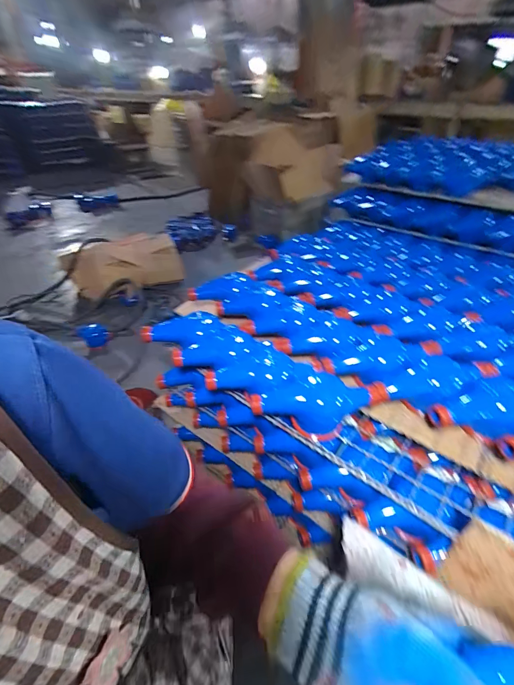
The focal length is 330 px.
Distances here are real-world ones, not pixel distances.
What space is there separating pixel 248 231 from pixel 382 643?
87.30 inches

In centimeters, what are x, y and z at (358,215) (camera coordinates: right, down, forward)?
(34.3, -42.9, 111.5)

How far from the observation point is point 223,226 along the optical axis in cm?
216.6

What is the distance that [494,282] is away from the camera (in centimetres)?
79.7

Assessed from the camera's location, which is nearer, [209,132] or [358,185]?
[358,185]

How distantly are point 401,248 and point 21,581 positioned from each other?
1.016 m

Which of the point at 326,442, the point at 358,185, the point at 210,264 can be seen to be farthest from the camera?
the point at 210,264

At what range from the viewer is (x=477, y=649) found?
0.630ft

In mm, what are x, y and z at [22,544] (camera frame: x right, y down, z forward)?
(-108, 94, 153)

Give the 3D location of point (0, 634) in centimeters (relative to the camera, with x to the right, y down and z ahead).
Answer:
(-11.7, 13.3, 15.1)

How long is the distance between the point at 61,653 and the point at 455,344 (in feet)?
2.097

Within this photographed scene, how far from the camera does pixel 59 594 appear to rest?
175 millimetres

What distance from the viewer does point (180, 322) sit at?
62.9 centimetres

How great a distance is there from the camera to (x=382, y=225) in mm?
1072

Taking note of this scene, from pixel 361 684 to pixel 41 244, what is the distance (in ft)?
7.864

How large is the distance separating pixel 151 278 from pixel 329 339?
3.744ft

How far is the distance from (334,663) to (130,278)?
151.2 cm

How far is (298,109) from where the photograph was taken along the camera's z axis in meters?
2.426

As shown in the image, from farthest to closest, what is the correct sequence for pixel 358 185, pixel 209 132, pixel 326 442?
pixel 209 132
pixel 358 185
pixel 326 442

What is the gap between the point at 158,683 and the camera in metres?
0.289

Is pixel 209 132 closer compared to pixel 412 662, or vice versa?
pixel 412 662

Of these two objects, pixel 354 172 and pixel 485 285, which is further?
pixel 354 172

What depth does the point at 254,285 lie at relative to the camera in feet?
2.413
